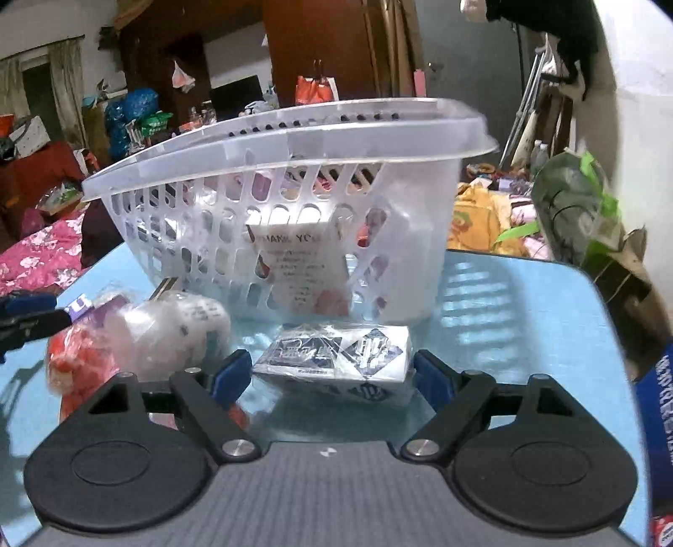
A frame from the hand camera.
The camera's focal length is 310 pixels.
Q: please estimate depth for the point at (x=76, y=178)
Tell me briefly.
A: Somewhere near 2.19 m.
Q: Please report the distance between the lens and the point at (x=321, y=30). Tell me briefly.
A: The point at (x=321, y=30) sits about 1.69 m away.
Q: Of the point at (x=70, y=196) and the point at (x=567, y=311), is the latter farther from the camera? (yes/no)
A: No.
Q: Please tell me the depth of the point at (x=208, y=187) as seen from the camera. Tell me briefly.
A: It's about 0.16 m away.
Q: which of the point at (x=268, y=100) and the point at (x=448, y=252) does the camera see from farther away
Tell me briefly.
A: The point at (x=268, y=100) is farther.
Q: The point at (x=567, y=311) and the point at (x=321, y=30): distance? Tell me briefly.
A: About 2.36 m apart.
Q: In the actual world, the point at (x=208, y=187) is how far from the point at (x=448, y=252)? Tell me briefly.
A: I get 0.20 m.
